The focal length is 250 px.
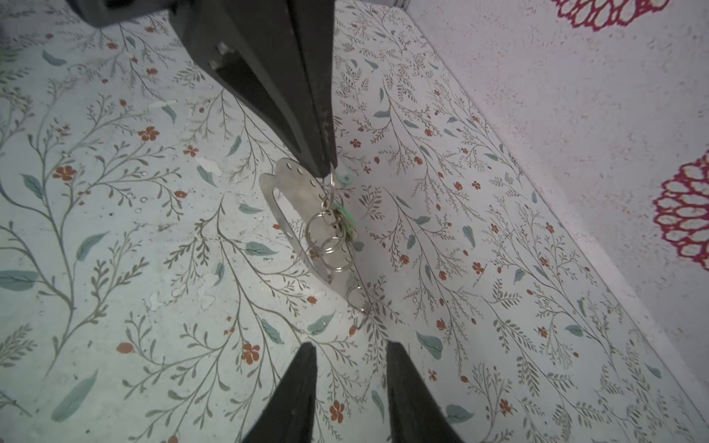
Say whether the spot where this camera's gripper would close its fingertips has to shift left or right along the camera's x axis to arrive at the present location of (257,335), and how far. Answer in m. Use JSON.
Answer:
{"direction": "left", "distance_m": 0.083}

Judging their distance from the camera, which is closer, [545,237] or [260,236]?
[260,236]

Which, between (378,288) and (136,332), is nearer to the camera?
(136,332)

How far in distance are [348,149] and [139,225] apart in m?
0.251

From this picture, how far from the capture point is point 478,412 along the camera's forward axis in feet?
0.820

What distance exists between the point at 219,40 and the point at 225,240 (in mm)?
200

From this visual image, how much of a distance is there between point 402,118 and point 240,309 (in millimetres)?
368

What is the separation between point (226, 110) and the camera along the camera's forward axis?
321mm

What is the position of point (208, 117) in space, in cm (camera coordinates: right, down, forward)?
(-17.8, -11.3, 30.8)

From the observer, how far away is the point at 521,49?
1.565 ft

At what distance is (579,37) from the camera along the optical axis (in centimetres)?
40.6

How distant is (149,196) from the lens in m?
0.244

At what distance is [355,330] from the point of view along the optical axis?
0.816 ft

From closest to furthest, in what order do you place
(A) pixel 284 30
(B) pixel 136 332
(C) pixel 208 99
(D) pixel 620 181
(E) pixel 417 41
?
(A) pixel 284 30
(B) pixel 136 332
(C) pixel 208 99
(D) pixel 620 181
(E) pixel 417 41

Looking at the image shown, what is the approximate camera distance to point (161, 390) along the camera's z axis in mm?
186

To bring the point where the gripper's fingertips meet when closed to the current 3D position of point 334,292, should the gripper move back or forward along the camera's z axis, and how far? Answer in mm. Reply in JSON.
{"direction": "forward", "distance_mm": 165}

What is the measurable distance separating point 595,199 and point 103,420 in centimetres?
66.8

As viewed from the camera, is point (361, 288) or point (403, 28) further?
point (403, 28)

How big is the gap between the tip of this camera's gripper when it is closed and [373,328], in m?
0.173

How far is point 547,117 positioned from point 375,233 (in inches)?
16.54

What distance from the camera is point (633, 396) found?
1.047ft

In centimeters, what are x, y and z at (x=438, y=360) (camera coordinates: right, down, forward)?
(9.2, 14.4, 26.1)

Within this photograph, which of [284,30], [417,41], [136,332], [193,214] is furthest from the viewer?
[417,41]

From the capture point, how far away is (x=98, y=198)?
23.0 cm

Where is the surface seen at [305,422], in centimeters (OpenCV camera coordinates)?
(-1.5, 6.2, 7.9)

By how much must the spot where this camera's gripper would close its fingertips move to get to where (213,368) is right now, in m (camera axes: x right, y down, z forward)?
(-0.111, 0.067, 0.106)

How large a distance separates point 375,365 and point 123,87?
0.404 meters
